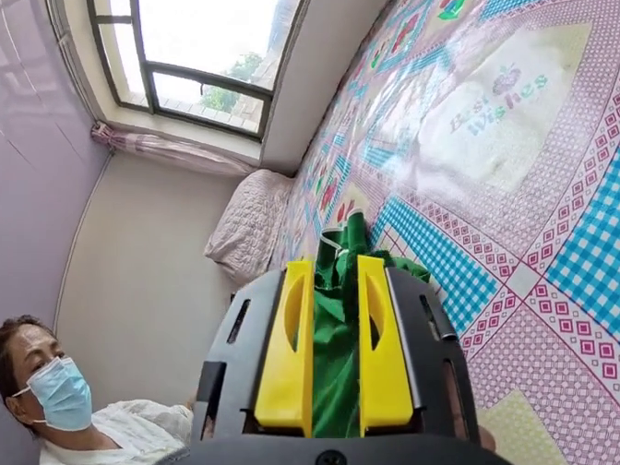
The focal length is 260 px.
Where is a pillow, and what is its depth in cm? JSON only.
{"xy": [244, 241], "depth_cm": 220.4}
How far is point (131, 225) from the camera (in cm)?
216.4
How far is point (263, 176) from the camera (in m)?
2.311
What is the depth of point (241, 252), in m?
2.206
